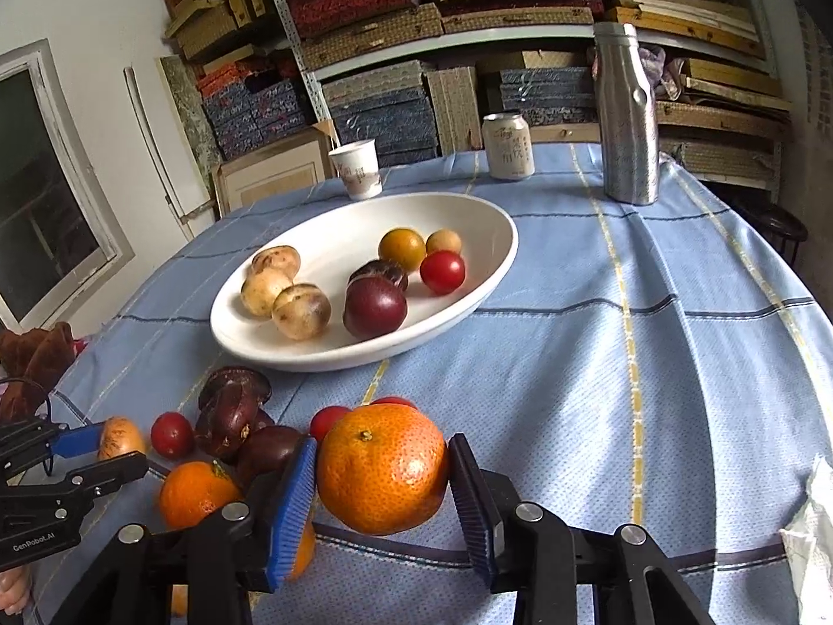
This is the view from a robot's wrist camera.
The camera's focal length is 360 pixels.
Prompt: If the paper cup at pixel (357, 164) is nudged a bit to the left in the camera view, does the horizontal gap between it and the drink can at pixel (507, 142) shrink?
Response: no

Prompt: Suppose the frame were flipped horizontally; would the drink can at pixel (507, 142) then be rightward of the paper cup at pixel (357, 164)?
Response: no

